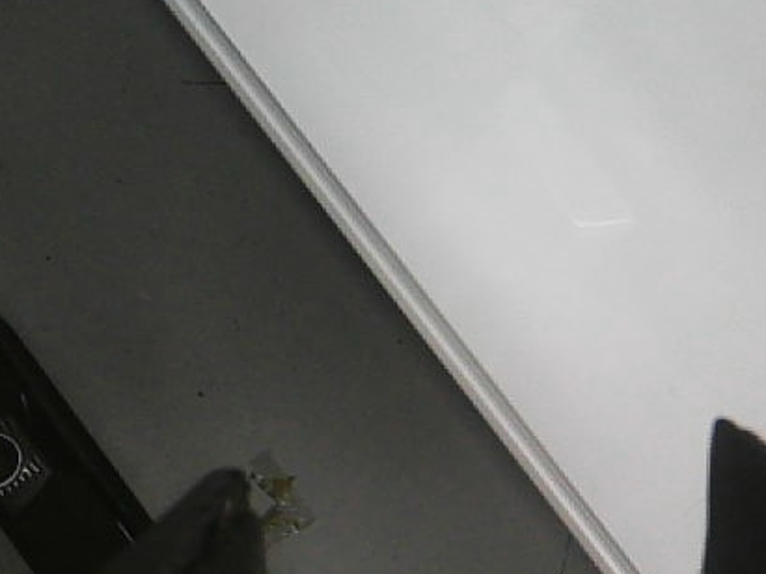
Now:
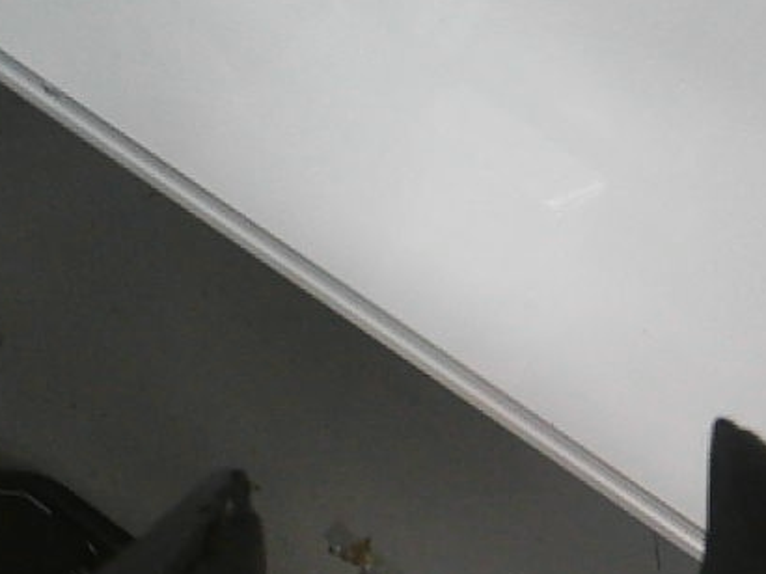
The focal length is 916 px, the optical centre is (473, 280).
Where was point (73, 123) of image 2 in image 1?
out of view
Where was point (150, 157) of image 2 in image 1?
[234, 57]
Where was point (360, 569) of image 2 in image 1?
[275, 503]
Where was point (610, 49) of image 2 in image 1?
[730, 111]
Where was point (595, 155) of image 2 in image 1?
[676, 205]
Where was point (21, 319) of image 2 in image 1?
[22, 157]
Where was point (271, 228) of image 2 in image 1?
[329, 165]
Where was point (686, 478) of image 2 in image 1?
[648, 532]
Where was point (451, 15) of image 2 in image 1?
[586, 26]
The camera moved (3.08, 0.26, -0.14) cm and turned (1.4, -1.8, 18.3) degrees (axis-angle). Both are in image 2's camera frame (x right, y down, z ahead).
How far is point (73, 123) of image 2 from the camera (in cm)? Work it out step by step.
Match in image 1: out of view, so can't triangulate
Estimated depth ≈ 45.7 cm
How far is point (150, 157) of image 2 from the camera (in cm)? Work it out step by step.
Match in image 1: (234, 57)
Lens distortion: small
With the camera's turn undone = (234, 57) rotated by (-1.4, 1.8, -18.3) degrees = (212, 162)
Shift in x = 212 − 150 = 62 px
Pixels from centre = 212 − 473 = -261 px
Depth = (focal length × move right − pixels from centre × move ahead) ÷ shift = (916 × 3.08 − (-261) × (-0.14)) ÷ 62 = (2821.28 − 36.54) ÷ 62 = 2784.74 ÷ 62 = 44.9 cm
